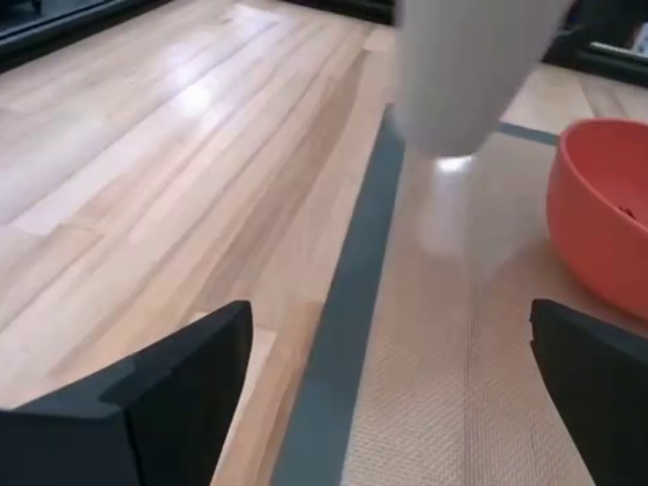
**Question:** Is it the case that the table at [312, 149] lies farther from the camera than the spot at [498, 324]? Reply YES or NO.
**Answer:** YES

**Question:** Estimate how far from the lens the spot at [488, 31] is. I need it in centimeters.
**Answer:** 18.6

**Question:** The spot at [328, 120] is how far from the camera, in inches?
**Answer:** 14.8

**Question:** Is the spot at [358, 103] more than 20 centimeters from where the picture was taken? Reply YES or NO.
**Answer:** YES

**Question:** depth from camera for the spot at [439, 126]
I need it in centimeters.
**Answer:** 24.0

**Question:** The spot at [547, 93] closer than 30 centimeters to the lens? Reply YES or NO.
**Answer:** NO

